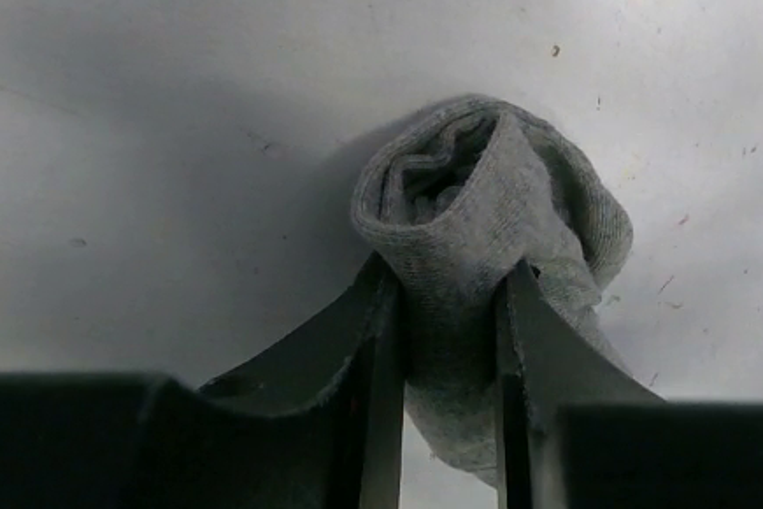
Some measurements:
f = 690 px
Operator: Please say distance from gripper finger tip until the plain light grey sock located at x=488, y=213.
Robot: 0.023m in a straight line.
